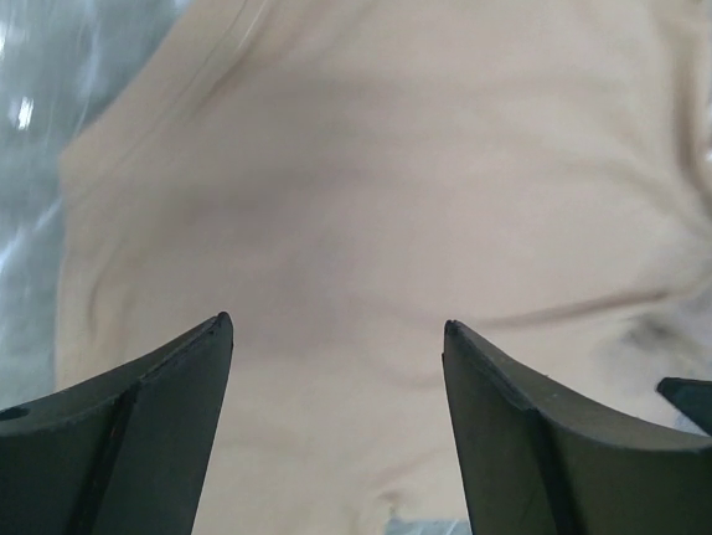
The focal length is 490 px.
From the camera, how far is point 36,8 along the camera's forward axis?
171 millimetres

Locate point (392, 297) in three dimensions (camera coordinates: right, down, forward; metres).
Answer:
(0.022, 0.018, 0.294)

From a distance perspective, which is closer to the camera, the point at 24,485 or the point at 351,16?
the point at 24,485

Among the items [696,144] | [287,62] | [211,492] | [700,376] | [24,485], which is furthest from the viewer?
[700,376]

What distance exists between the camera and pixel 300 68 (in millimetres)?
223

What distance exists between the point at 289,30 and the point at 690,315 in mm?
504

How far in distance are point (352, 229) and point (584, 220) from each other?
0.20 metres

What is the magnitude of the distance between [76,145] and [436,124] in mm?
178

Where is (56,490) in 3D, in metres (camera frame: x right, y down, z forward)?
(-0.040, 0.030, 0.063)

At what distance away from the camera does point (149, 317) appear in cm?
22.6

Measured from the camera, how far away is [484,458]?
10.1 cm

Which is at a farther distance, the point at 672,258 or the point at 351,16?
the point at 672,258

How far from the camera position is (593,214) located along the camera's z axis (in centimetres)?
36.7

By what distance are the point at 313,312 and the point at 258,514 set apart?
137mm

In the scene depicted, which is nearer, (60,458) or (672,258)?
(60,458)

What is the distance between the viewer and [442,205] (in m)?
0.29

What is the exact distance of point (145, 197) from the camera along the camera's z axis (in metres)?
0.21

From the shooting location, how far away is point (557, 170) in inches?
13.07

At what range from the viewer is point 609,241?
1.276ft

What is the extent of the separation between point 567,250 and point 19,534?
1.209ft

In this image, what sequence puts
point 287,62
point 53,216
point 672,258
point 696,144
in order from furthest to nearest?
point 672,258 > point 696,144 > point 287,62 > point 53,216

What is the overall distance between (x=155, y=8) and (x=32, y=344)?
14.8 cm

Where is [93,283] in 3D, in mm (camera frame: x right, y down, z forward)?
(-114, 7, 209)
